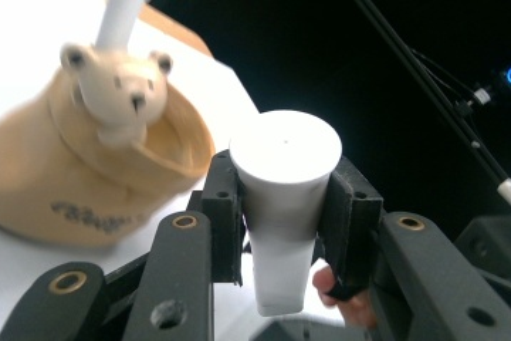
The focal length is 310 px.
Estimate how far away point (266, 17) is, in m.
1.191
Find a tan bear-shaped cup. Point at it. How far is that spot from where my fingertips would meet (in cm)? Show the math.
Where the fingertips would meet: pixel (273, 188), depth ≈ 11.2 cm
Tan bear-shaped cup: pixel (91, 155), depth ≈ 11.2 cm
Forward = object depth − fingertip depth = 11.2 − 11.2 = 0.0 cm
Right of the fingertips ≈ -6.7 cm
Down from the fingertips ≈ -1.2 cm
Distance = √(forward² + right² + down²) = √(0.0² + (-6.7)² + (-1.2)²) = 6.8 cm
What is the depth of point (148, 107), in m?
0.101
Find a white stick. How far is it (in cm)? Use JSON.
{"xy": [111, 39], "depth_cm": 12.5}
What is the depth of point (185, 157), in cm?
17.0
